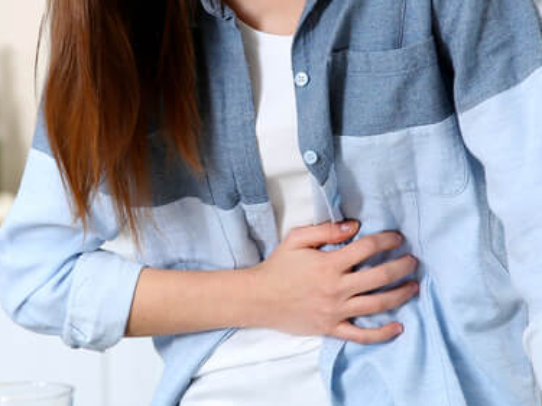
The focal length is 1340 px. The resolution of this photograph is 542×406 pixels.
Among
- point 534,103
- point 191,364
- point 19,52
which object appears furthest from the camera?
point 19,52

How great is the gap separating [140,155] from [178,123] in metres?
0.05

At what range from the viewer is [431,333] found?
1190 millimetres

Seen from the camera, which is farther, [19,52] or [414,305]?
[19,52]

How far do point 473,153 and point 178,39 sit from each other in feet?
0.93

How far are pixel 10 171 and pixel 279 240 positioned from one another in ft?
5.98

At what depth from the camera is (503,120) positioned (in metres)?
1.07

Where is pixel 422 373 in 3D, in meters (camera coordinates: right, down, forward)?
(0.13, 0.15, 1.19)

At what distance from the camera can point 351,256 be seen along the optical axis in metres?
1.17

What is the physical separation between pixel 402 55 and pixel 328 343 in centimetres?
27

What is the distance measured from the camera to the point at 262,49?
4.00ft

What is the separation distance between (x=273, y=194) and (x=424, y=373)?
216mm

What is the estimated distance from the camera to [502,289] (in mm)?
1186

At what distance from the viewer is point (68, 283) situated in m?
1.23

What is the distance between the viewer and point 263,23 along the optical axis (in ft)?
4.00

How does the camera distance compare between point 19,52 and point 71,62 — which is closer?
point 71,62

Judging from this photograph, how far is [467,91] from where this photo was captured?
110 cm

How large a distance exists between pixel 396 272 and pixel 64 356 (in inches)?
57.9

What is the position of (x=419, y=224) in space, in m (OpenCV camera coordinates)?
(0.13, 0.02, 1.19)

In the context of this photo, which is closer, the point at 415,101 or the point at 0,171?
the point at 415,101

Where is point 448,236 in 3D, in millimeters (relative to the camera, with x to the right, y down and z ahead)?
(155, 29, 1181)

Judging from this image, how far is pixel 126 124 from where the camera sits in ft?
3.86

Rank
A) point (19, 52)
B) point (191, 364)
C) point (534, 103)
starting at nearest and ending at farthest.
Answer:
1. point (534, 103)
2. point (191, 364)
3. point (19, 52)
